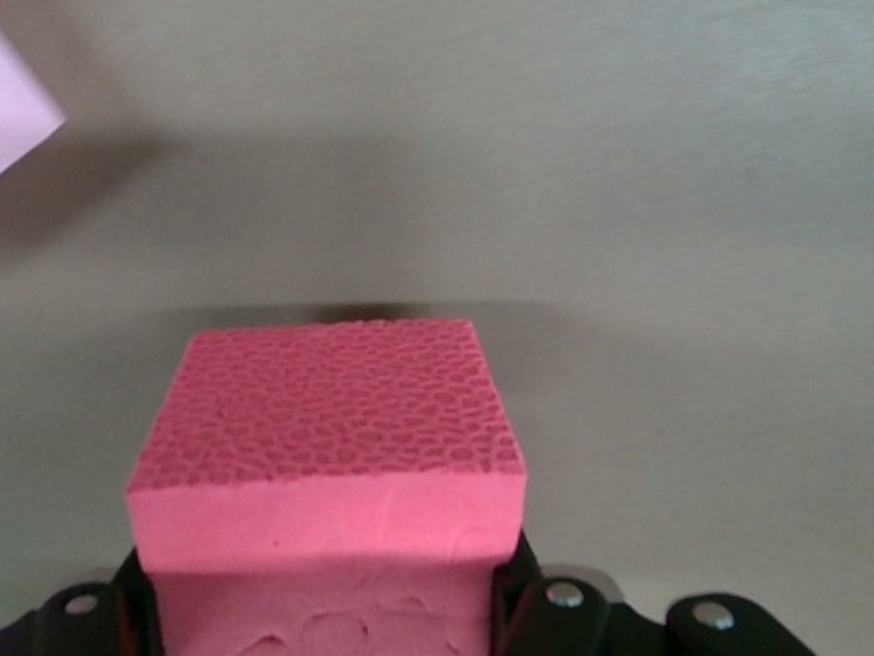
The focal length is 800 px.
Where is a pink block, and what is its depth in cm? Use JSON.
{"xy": [325, 494], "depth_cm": 12.1}
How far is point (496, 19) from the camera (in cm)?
19.1
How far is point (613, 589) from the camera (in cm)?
21.3
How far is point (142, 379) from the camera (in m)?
0.212
